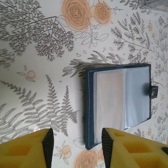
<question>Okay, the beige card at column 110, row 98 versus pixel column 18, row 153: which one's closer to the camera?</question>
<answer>Pixel column 18, row 153.</answer>
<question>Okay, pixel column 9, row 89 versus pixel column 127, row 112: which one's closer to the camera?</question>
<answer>Pixel column 9, row 89.</answer>
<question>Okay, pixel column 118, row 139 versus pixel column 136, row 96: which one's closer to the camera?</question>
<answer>Pixel column 118, row 139.</answer>
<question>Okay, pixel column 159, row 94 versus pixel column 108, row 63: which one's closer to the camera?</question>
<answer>Pixel column 108, row 63.</answer>
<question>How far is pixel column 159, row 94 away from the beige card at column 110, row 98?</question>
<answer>~16.1 cm.</answer>
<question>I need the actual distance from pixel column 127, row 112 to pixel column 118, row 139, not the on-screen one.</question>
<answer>~15.5 cm.</answer>
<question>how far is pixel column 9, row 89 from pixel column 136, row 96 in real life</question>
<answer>~18.7 cm.</answer>
